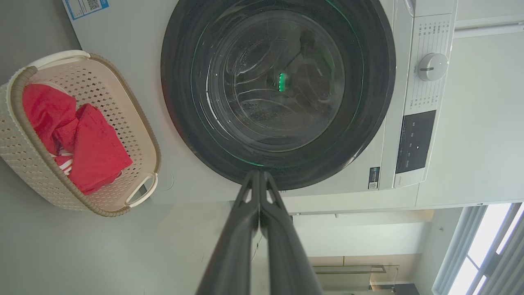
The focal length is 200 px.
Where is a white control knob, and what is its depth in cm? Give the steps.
Location: (433, 66)
Endpoints: (416, 66), (447, 66)
Size in pixels = 447 - 416 = 31 px
Real size ≈ 6.2 cm
Depth = focal length × real size / size in pixels = 200 × 6.2 / 31 = 40.0 cm
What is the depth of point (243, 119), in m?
0.491
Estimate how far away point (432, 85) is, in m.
0.436
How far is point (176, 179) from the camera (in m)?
0.559
